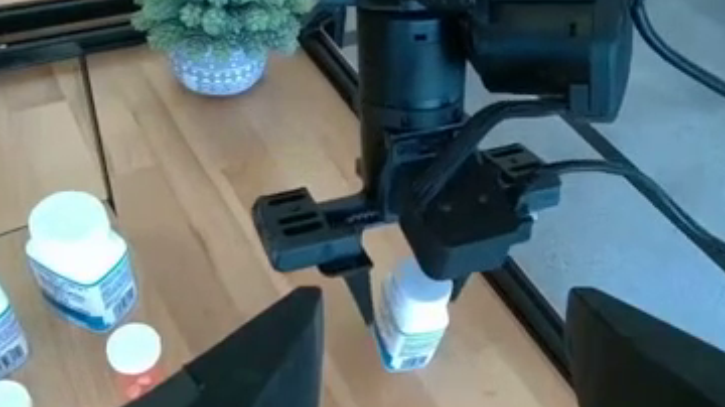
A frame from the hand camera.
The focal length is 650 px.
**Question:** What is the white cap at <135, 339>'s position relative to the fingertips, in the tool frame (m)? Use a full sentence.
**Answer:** It's 0.139 m to the left, 0.126 m down and 0.197 m forward.

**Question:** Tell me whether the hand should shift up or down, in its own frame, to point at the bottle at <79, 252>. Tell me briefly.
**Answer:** It's down.

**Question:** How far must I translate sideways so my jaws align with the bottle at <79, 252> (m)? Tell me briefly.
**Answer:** Estimate: 0.175 m to the left.

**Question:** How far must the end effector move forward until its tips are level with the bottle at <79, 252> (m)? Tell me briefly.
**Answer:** Still 0.224 m.

